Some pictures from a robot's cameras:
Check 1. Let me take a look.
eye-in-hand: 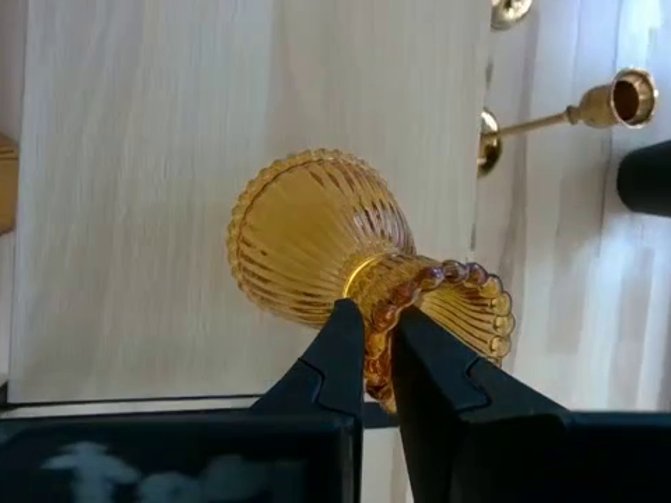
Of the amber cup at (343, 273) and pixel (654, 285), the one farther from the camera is pixel (654, 285).
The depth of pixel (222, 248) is 192 millimeters.
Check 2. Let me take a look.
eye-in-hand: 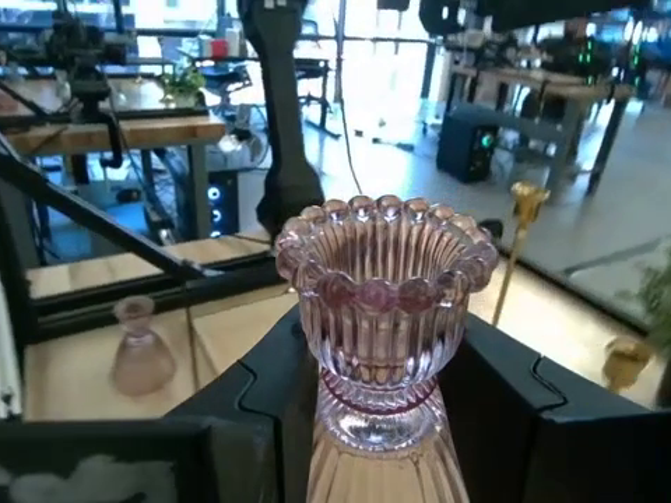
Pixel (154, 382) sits 490 millimeters from the camera.
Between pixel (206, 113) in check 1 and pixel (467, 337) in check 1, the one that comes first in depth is pixel (467, 337) in check 1.
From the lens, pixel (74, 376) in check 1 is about 180 millimeters away.
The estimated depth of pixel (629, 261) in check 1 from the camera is 455 millimeters.
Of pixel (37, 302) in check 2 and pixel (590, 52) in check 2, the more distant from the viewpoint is pixel (590, 52) in check 2.
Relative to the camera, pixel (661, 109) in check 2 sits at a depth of 4661 millimeters.
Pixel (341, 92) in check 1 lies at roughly 202 millimeters from the camera.
